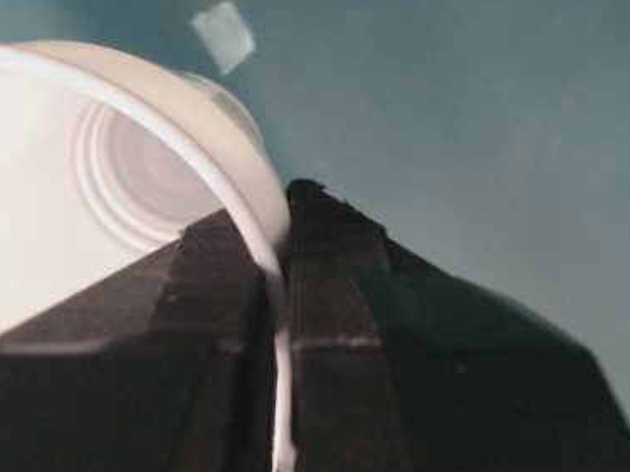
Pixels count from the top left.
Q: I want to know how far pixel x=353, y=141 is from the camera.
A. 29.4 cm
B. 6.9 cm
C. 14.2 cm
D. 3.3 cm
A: A
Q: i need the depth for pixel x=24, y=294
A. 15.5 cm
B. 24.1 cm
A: A
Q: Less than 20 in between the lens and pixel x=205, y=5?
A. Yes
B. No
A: A
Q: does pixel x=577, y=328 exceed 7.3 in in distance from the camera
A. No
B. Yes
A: B
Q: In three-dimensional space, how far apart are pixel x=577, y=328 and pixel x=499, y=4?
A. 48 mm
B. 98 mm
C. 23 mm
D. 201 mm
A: B
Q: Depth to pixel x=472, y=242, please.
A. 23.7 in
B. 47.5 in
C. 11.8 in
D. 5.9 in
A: C
